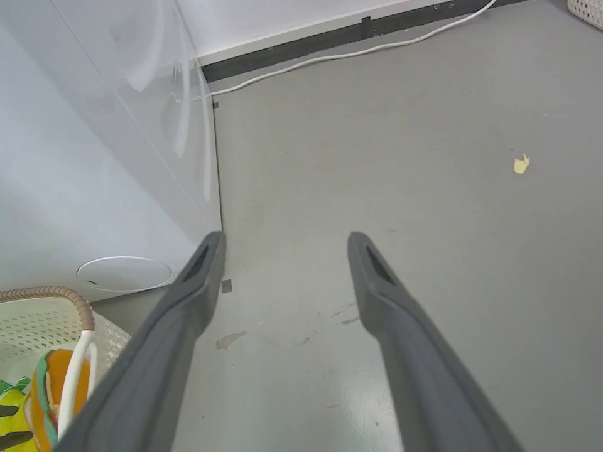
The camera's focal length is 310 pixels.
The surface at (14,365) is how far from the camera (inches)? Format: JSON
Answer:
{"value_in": 16.4}
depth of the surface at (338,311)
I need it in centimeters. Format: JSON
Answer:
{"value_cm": 42.7}
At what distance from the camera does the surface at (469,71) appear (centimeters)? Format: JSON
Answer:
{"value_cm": 63.7}
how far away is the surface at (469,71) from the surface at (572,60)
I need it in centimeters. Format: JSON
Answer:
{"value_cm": 20.3}
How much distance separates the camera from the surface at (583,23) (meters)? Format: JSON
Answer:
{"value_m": 0.682}
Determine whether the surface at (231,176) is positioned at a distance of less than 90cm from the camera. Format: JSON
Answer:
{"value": true}
